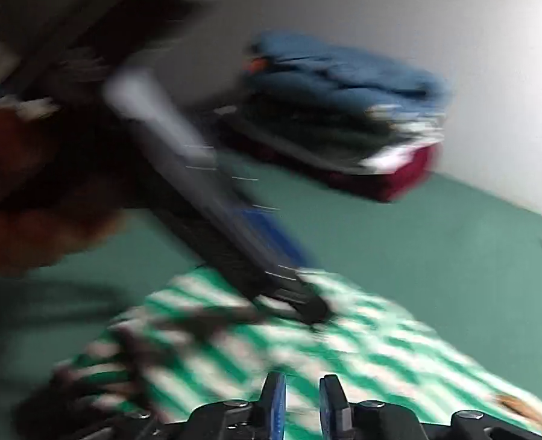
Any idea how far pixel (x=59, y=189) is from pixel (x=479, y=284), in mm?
Roughly 378 mm.
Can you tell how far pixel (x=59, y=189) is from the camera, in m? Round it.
0.19 m or so.
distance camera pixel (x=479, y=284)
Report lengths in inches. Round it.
The camera is 16 in from pixel (x=479, y=284).
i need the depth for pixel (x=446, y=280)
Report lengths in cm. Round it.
Approximately 41 cm.
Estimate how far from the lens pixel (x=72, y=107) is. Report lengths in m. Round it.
It's about 0.17 m away.
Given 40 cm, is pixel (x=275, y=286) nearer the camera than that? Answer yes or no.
Yes.
